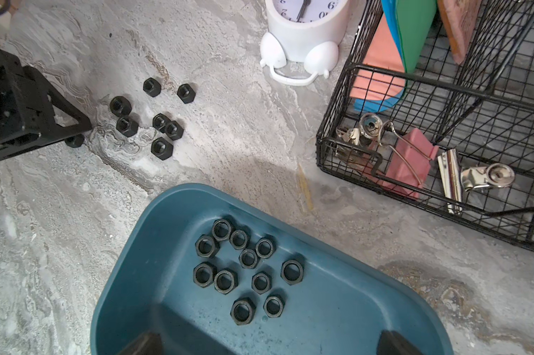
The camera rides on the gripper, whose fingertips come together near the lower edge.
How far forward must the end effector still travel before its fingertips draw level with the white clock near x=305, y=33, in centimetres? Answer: 21.8 centimetres
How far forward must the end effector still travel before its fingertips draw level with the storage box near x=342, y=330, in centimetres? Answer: 8.4 centimetres
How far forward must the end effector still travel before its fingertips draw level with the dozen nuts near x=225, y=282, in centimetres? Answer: 11.6 centimetres
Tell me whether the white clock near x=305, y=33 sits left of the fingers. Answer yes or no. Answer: no
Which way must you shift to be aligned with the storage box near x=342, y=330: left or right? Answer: right
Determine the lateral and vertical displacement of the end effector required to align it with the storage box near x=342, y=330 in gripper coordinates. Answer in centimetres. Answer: 6.2 centimetres to the right, 9.9 centimetres down
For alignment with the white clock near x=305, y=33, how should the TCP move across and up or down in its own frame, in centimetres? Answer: 3.0 centimetres to the right, 12.8 centimetres up
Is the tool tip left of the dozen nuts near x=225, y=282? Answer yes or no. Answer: no
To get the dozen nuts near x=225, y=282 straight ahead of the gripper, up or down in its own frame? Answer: down
